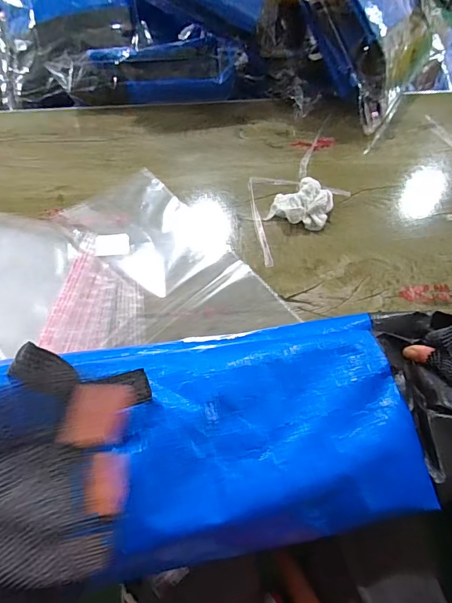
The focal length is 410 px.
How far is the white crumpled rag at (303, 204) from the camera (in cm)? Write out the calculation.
Opposite edges: (275, 195), (332, 209)
Physical size: about 8.1 cm
Size in pixels = sqrt((332 - 275)^2 + (209 - 195)^2) = 59 px
Depth = focal length * physical size / size in pixels = 410 * 8.1 / 59 = 56.3 cm
